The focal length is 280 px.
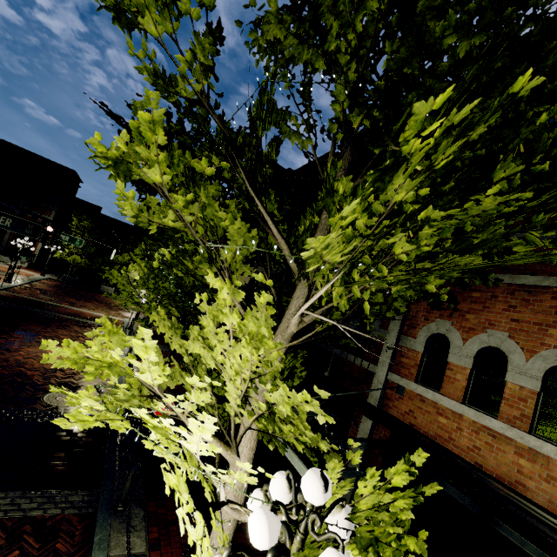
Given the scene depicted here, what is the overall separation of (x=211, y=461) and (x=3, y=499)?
4.49 m

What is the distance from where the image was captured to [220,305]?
2.77 meters

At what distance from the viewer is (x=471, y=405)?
5113 mm

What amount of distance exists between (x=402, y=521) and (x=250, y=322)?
1879 millimetres

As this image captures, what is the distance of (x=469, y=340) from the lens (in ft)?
17.5

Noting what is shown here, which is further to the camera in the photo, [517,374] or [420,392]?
[420,392]

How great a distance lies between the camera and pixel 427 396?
18.3 ft

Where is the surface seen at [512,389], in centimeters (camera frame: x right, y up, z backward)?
(384, -182, -458)

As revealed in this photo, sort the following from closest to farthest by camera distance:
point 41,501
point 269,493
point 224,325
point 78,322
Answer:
point 269,493
point 41,501
point 224,325
point 78,322

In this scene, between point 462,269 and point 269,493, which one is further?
point 269,493

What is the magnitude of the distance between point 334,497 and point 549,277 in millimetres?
4865

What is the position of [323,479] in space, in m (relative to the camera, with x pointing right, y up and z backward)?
(0.35, -1.59, -2.20)

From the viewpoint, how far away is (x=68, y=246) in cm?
3062

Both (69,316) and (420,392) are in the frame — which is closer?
(420,392)

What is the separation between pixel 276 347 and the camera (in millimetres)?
2482

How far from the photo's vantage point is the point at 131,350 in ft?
43.9

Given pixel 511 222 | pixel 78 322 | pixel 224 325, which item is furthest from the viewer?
pixel 78 322

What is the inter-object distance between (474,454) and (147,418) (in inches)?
211

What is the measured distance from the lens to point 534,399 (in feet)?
14.1

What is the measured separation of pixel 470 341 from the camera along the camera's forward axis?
17.4 feet

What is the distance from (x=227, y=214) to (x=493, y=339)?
5.11m

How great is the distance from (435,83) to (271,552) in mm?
3972

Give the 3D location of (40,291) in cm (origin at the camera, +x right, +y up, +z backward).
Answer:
(-1903, -108, -2227)
